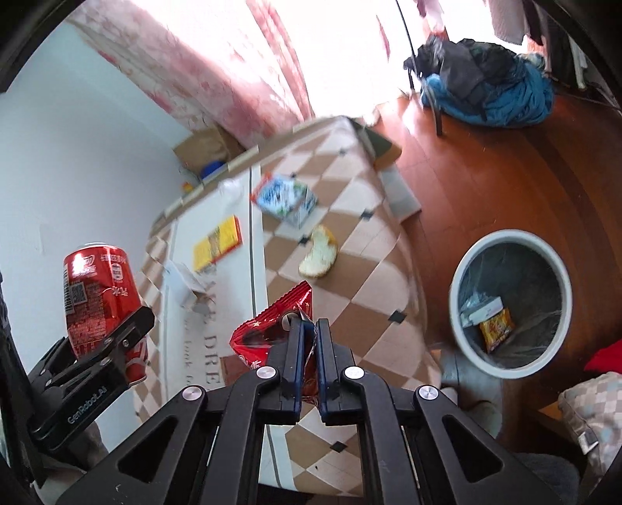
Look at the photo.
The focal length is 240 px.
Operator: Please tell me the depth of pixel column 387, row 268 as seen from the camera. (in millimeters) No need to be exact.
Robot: 236 mm.
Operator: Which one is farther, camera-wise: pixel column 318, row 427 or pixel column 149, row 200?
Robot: Farther: pixel column 149, row 200
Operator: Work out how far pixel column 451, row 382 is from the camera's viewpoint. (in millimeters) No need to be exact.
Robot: 483 mm from the camera.
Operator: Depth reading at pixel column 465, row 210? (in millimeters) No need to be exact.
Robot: 616 mm or so.
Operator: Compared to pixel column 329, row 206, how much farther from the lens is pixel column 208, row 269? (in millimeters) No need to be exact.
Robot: Around 72 mm, I think.
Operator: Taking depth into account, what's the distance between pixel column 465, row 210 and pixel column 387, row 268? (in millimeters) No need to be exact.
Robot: Roughly 581 mm in a straight line.
